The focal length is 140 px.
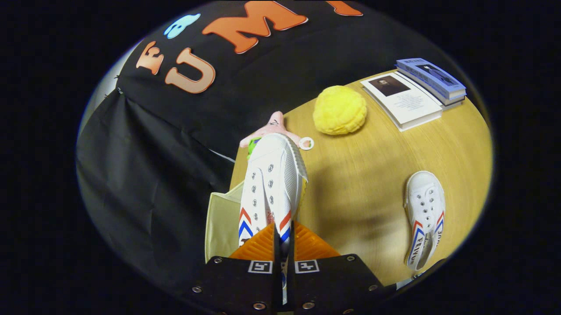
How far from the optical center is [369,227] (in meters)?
0.23

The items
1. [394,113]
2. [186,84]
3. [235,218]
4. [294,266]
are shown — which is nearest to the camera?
[294,266]

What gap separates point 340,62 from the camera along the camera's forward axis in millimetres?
431

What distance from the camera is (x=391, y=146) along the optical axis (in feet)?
0.92

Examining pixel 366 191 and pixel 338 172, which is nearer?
pixel 366 191

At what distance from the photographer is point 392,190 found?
0.24m

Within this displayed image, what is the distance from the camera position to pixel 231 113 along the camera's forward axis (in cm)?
76.2

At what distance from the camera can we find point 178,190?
69.7 centimetres

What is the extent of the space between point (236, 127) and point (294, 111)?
0.44 meters

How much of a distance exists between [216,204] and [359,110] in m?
0.47

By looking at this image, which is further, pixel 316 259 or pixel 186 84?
pixel 186 84

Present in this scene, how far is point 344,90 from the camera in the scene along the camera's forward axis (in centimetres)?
32.8

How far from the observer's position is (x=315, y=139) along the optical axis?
0.46 m

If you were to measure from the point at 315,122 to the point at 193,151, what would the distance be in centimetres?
84.2

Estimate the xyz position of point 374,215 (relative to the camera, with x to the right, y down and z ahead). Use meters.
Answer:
(0.187, 0.125, 0.241)

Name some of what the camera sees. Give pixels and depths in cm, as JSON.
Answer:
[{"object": "table", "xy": [350, 192], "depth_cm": 30.3}]

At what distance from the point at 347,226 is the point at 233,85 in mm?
788

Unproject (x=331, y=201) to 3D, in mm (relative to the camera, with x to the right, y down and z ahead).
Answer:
(111, 107, 322)
